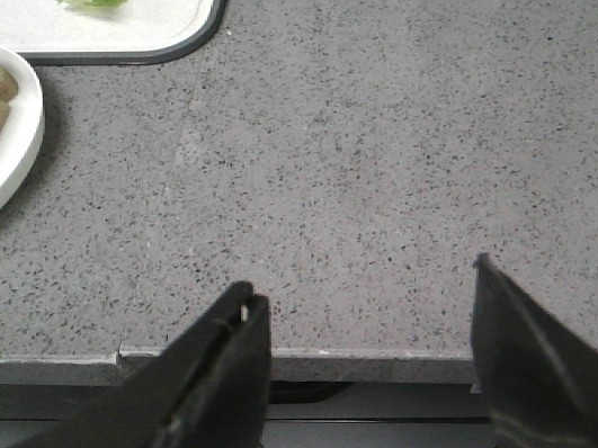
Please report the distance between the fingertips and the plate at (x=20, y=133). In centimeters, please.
Around 30.0 cm, I'd say.
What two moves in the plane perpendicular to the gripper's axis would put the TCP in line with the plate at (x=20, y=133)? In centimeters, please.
Go 20.4 cm to the left and 2.8 cm down.
